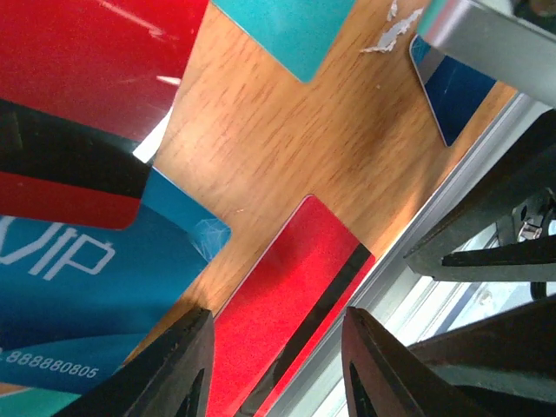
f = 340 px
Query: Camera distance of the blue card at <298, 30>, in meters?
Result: Approx. 0.079m
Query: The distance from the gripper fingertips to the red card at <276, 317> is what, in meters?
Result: Approx. 0.020m
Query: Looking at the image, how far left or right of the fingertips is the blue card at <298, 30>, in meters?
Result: 0.004m to the right
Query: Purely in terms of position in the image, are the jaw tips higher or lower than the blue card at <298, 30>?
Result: Lower
